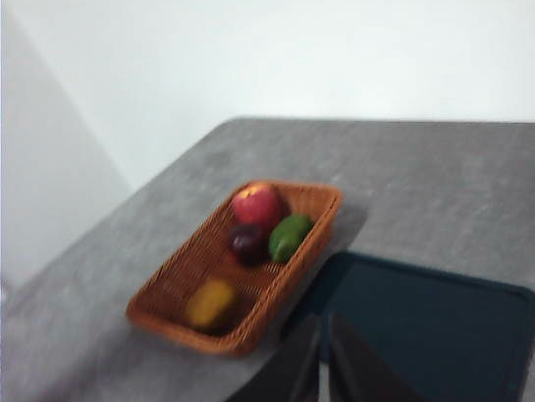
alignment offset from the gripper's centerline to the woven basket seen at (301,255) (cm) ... left 2.5, down 16.5
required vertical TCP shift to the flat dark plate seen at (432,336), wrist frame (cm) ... down 21.8
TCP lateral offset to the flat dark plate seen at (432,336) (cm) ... right 11.9
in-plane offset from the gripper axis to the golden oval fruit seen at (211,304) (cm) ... left 13.1, down 20.9
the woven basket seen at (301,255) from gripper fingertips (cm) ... 42.8
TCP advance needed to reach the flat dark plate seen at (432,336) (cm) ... 29.9
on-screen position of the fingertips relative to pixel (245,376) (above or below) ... above
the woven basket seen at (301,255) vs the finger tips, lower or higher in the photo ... higher
